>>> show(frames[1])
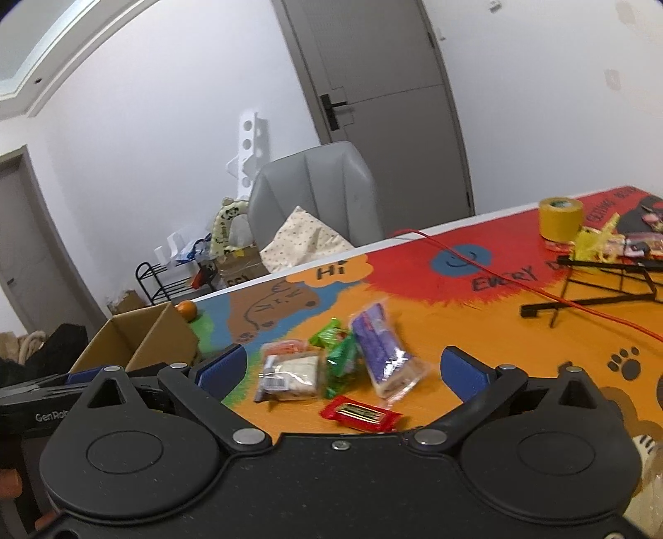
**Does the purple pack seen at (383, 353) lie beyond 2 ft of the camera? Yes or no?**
No

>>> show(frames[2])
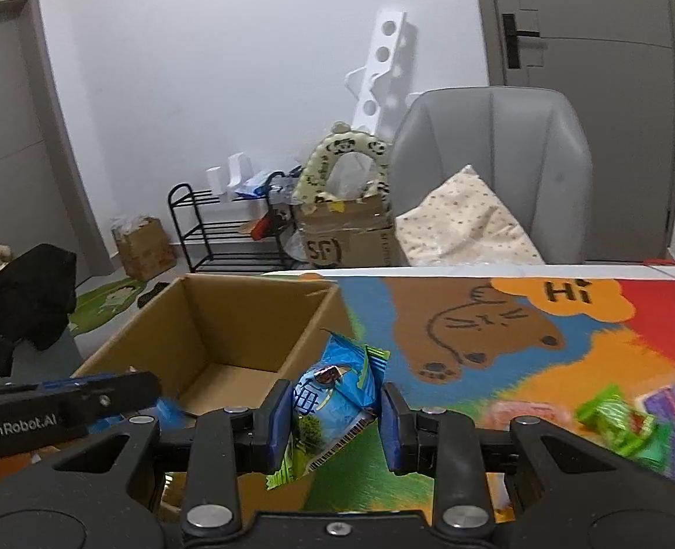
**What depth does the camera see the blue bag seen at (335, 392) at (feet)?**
About 0.4 ft

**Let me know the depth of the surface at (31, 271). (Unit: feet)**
About 4.2 ft

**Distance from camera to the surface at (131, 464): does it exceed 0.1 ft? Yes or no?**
Yes

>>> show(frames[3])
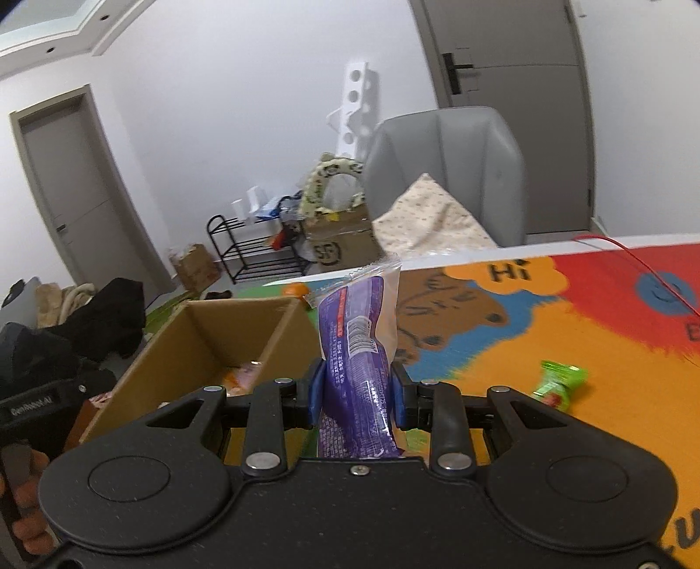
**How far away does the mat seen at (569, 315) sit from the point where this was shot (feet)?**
About 1.0 ft

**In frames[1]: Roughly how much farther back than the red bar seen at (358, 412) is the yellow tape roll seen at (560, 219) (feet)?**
About 0.4 ft

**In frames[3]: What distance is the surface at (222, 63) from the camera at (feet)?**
About 5.1 ft

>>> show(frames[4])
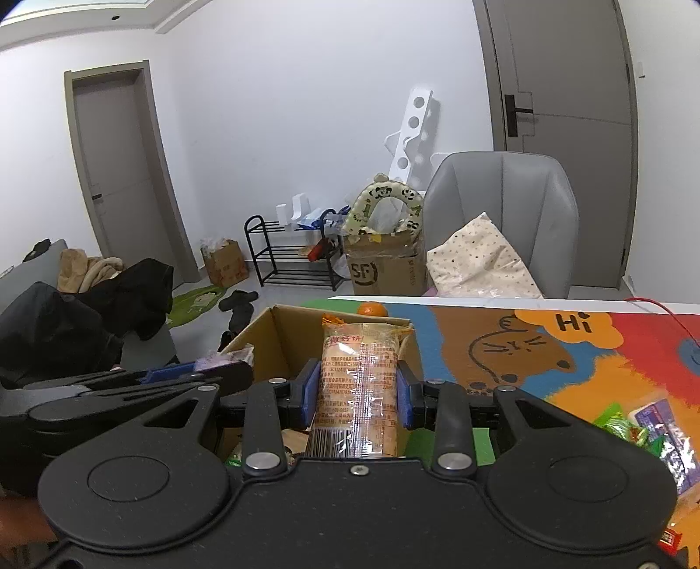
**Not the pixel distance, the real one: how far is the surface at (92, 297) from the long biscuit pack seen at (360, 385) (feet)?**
About 5.2 ft

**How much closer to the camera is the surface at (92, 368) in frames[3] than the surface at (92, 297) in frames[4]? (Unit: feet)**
1.8 ft

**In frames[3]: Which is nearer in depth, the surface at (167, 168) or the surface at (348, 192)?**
The surface at (348, 192)

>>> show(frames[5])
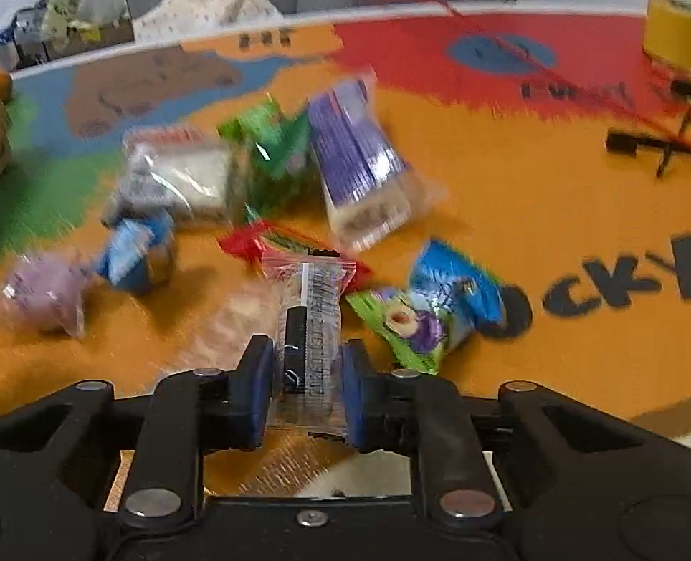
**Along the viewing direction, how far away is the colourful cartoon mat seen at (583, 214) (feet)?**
About 0.9 ft

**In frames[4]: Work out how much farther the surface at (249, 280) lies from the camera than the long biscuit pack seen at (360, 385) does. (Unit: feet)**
About 7.8 ft

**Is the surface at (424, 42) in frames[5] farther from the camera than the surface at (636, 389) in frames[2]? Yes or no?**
Yes

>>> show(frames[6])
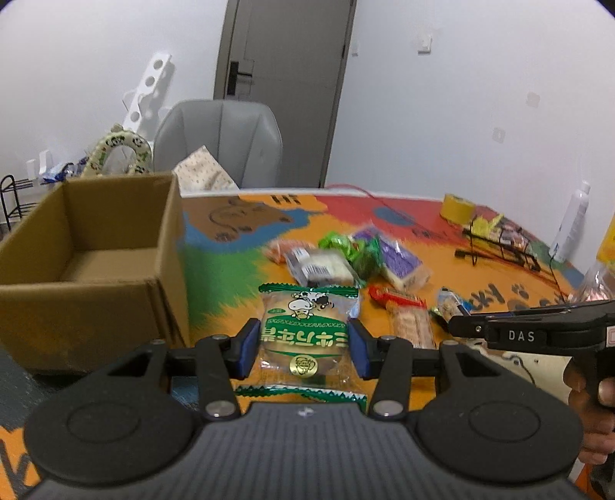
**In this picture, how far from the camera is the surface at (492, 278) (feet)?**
About 1.4 ft

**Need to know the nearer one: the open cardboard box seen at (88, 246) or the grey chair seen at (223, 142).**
The open cardboard box

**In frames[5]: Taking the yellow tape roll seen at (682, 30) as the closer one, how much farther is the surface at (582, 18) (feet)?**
About 0.4 ft

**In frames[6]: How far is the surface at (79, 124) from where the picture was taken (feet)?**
About 4.2 ft

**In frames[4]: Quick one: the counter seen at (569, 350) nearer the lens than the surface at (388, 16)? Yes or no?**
Yes

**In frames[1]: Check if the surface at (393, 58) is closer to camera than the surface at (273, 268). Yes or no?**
No

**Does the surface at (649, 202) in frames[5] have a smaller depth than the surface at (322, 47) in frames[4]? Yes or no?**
Yes

